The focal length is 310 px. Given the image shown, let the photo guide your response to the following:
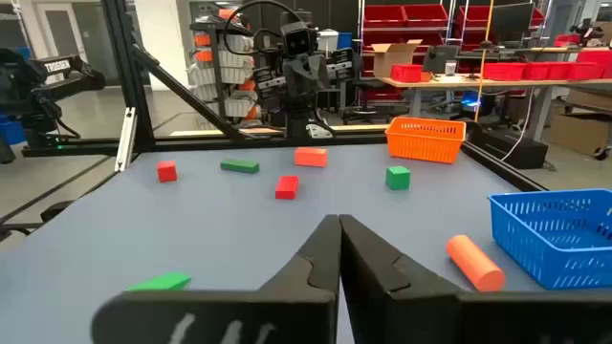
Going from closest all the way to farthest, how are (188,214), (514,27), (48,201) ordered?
(188,214) → (48,201) → (514,27)

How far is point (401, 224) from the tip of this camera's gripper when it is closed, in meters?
0.330

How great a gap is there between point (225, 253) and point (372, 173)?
1.052 feet

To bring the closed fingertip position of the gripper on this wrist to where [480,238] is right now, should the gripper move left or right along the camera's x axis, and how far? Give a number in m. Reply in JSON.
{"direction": "right", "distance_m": 0.204}

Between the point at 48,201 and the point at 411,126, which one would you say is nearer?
the point at 411,126

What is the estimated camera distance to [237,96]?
2905 millimetres

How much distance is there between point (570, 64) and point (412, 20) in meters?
1.900

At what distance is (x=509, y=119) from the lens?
353.0 cm

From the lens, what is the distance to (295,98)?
2.290ft

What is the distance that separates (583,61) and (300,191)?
305.1cm

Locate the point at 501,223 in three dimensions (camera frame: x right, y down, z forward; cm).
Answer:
(22.1, 5.7, 35.0)

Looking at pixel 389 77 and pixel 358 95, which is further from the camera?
pixel 358 95

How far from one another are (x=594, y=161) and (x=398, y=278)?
12.388 feet

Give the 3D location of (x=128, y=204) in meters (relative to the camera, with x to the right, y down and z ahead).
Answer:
(-0.280, 0.048, 0.481)

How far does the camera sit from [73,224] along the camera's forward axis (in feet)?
1.402

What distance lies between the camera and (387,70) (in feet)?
8.709

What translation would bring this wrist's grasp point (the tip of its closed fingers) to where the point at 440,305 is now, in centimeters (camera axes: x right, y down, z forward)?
(0.7, -0.2, -7.0)

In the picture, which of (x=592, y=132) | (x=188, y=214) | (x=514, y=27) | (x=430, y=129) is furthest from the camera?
(x=514, y=27)

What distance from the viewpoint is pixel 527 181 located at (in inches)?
19.62

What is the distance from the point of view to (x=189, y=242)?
0.385 meters

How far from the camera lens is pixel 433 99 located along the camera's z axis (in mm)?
3710

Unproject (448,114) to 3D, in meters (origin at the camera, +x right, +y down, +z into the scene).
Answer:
(1.650, -0.691, 3.585)

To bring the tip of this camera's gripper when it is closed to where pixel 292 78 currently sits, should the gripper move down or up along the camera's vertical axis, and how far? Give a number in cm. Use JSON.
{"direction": "up", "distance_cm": 18.4}

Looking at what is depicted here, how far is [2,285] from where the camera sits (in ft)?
1.048

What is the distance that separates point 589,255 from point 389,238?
186 millimetres

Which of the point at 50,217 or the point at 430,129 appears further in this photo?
the point at 430,129

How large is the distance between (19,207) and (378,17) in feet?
13.072
